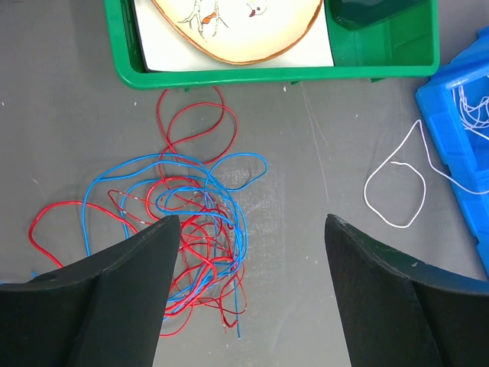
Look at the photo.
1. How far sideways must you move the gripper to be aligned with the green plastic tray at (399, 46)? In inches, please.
Close to 7.8 in right.
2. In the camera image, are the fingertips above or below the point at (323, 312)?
The fingertips appear above the point at (323, 312) in the camera image.
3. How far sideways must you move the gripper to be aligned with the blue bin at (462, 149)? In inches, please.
Close to 11.6 in right.
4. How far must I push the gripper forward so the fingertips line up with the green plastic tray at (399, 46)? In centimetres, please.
Something like 31.6 cm.
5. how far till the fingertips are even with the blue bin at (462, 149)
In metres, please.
0.221 m.
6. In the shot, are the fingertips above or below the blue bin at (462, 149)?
In the shot, the fingertips are below the blue bin at (462, 149).
